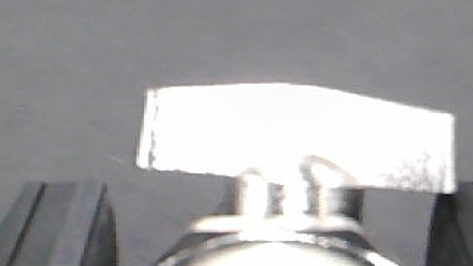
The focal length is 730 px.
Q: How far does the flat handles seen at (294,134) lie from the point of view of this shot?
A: 11.1 cm
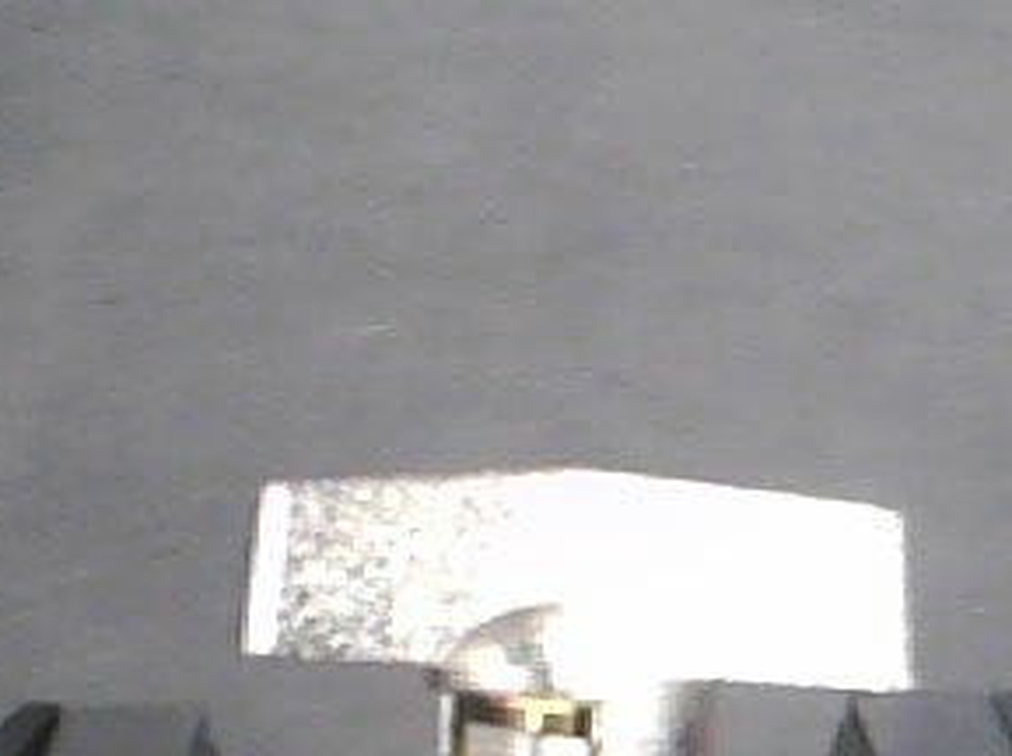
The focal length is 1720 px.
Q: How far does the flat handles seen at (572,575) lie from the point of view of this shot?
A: 12.2 cm
